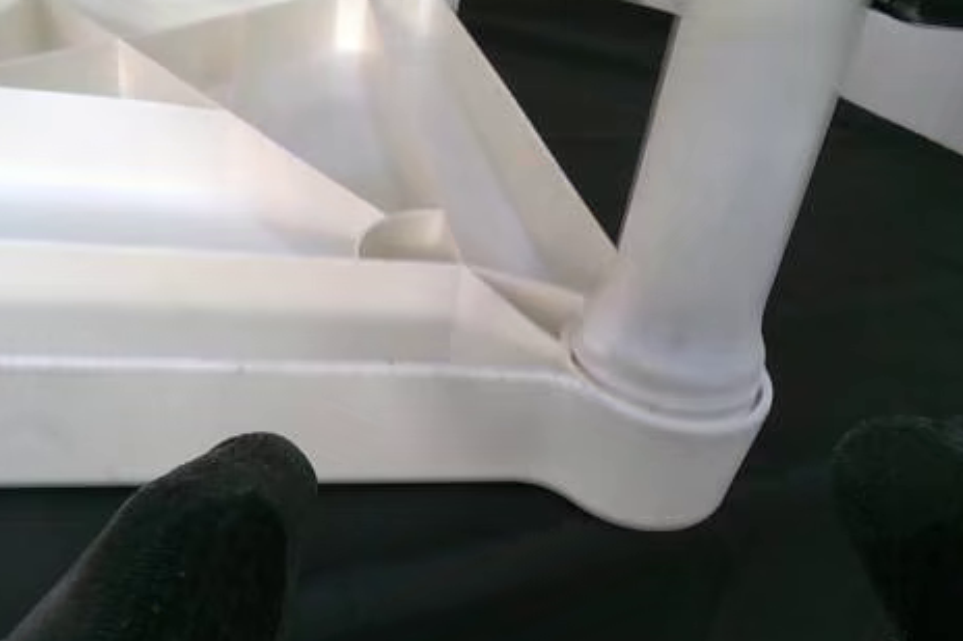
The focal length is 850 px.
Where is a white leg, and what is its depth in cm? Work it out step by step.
Location: (667, 335)
Opposite edges: (649, 143), (804, 187)
Size in pixels = √((804 − 649)² + (187 − 143)²) = 161 px
Actual size ≈ 3.5 cm
Distance from the camera = focal length × actual size ÷ size in pixels = 850 × 3.5 ÷ 161 = 18.5 cm
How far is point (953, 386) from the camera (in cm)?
33.1
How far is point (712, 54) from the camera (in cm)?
16.8
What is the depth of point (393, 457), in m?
0.214
